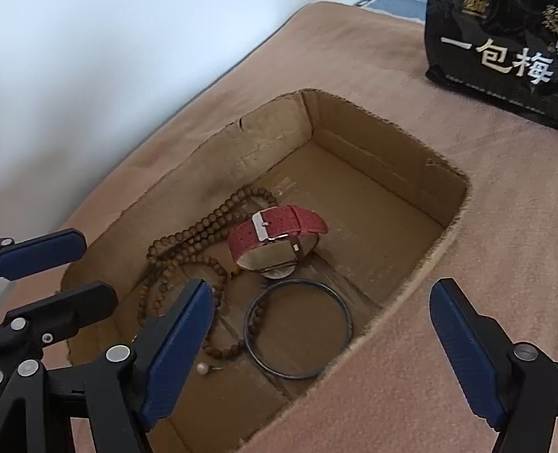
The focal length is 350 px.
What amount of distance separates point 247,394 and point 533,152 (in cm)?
30.0

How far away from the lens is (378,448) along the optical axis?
0.552 ft

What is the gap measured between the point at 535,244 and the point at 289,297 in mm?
184

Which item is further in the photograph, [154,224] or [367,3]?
[367,3]

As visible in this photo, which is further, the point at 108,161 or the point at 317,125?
the point at 108,161

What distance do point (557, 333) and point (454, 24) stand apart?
0.271 m

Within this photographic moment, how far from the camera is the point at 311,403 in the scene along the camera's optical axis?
0.195 meters

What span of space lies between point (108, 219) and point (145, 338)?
0.929 feet

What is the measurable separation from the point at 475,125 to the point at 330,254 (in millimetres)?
185

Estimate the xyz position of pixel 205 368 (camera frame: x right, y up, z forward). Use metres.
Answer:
(-0.051, -0.097, 0.216)

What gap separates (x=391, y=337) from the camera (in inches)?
8.00

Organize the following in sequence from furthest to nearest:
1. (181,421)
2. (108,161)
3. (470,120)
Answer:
(108,161) > (470,120) > (181,421)

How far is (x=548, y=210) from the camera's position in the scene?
0.208 meters

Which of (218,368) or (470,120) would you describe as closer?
(218,368)

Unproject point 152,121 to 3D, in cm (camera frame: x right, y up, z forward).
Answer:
(-16.0, 12.6, 39.6)

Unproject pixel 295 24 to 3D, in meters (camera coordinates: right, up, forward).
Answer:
(0.017, 0.284, 0.427)

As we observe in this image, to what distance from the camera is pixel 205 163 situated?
259 mm

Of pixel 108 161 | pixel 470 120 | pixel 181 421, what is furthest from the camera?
pixel 108 161

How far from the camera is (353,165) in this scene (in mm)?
274

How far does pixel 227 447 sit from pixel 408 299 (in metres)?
0.156

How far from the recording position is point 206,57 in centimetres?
39.7

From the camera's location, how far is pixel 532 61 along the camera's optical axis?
214mm

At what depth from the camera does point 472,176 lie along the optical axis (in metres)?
0.245
